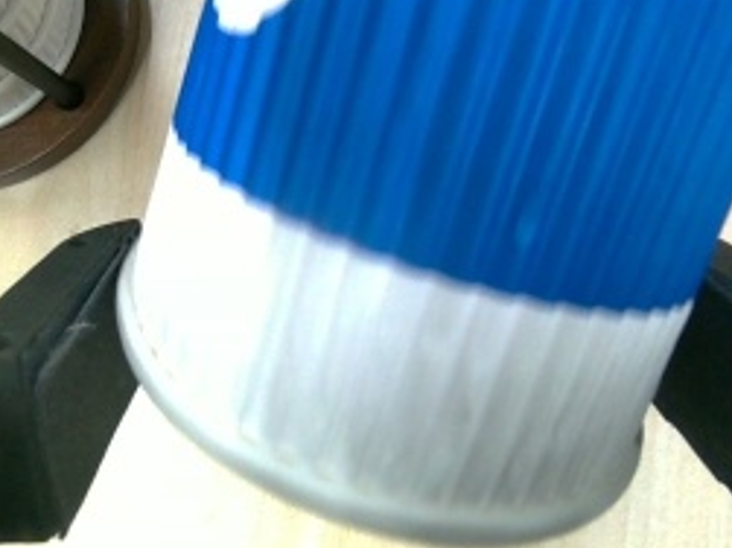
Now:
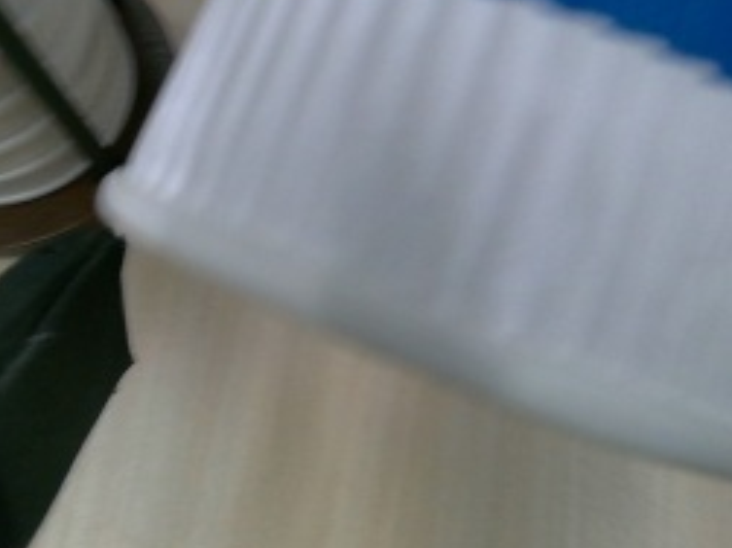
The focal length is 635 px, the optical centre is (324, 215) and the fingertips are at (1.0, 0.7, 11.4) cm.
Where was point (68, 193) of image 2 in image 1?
[30, 122]
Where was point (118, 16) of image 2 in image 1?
out of view
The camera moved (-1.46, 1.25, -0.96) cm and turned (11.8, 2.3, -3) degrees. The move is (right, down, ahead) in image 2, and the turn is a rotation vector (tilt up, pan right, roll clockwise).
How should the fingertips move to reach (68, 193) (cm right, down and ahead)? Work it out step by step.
In image 1: (30, 122)
Lens distortion: small
Corrected for the turn = (30, 122) rotated by (-11.8, -2.3, 3) degrees = (4, 237)
Parallax in x = 4 − 68 = -64 px
Pixels from centre = 4 − 324 = -320 px
Depth = (focal length × move right − pixels from centre × move ahead) ÷ parallax = (635 × (-1.46) − (-320) × (-0.96)) ÷ (-64) = (-927.1 − 307.2) ÷ (-64) = -1234.3 ÷ (-64) = 19.3 cm
Right of the camera = (x − centre x) × depth ÷ focal length = (68 − 324) × 19.3 ÷ 635 = -7.8 cm
Down from the camera = (y − centre y) × depth ÷ focal length = (193 − 215) × 19.3 ÷ 635 = -0.7 cm
From the fingertips = (right, down, depth) − fingertips = (-7.8, -0.7, 19.3) − (1.0, 0.7, 11.4) = (-8.8, -1.4, 7.9) cm
Would closing now pinch that exact spot? no
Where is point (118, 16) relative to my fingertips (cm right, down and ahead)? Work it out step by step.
In image 1: out of view, so can't triangulate
Depth ≈ 21.1 cm
Right of the camera = (x − centre x) × depth ÷ focal length = (118 − 324) × 21.1 ÷ 635 = -6.8 cm
Down from the camera = (y − centre y) × depth ÷ focal length = (16 − 215) × 21.1 ÷ 635 = -6.6 cm
From the fingertips = (right, down, depth) − fingertips = (-6.8, -6.6, 21.1) − (1.0, 0.7, 11.4) = (-7.8, -7.3, 9.7) cm
Would closing now pinch that exact spot? no
